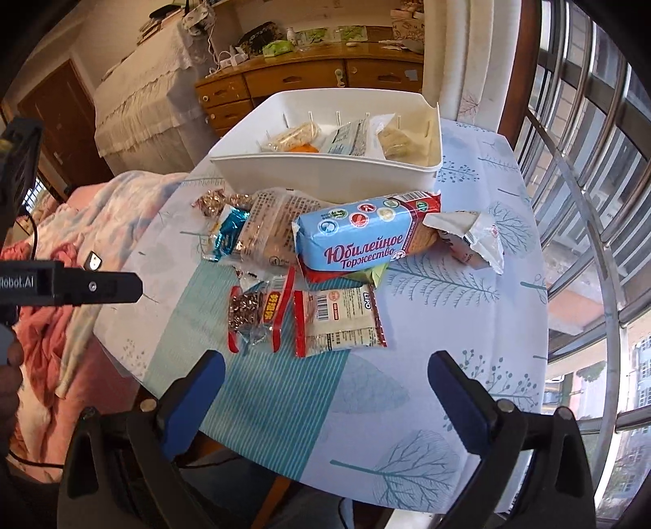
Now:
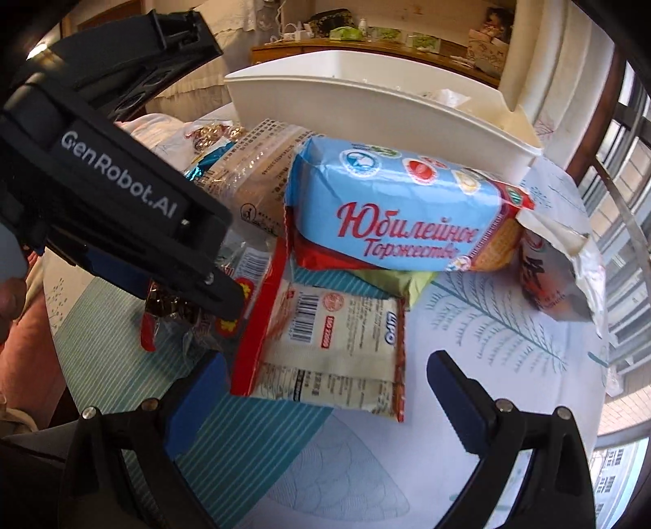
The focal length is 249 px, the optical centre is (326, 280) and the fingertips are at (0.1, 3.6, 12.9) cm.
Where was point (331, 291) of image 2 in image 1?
[331, 290]
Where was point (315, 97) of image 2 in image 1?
[283, 166]
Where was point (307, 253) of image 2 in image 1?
[314, 275]
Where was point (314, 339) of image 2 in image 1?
[330, 317]
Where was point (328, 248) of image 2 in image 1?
[324, 270]
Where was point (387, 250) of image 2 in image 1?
[353, 262]
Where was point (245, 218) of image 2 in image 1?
[273, 264]
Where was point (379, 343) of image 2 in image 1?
[363, 310]
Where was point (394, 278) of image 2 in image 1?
[363, 274]
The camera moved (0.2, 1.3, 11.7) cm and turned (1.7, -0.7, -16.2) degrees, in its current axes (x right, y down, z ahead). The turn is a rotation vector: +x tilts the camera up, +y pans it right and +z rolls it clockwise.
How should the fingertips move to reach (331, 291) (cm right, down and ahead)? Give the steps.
Match in image 1: (331, 290)
Lens distortion: small
With the camera's turn undone = (331, 290) rotated by (-1.7, 0.7, 16.2) degrees = (330, 299)
Disparity in y = 299 - 291 = 8 px, too small to triangulate
Depth by eye ≈ 13.3 cm
Right of the camera = (x - centre x) · depth / focal length = (331 - 326) · 13.3 / 249 = 0.3 cm
Down from the camera = (y - centre y) · depth / focal length = (291 - 280) · 13.3 / 249 = 0.6 cm
From the fingertips = (right, down, depth) - fingertips = (0.3, 0.6, 13.3) - (0.1, 3.6, 12.9) = (0.2, -3.0, 0.4) cm
Between the fingers? no
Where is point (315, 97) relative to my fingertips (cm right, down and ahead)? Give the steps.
Match in image 1: (283, 166)
Lens distortion: too large to triangulate
Depth by eye ≈ 16.8 cm
Right of the camera ≈ -0.9 cm
Down from the camera ≈ -15.4 cm
From the fingertips = (right, down, depth) - fingertips = (-0.9, -15.4, 16.8) - (0.1, 3.6, 12.9) = (-1.0, -19.0, 3.9) cm
Between the fingers? no
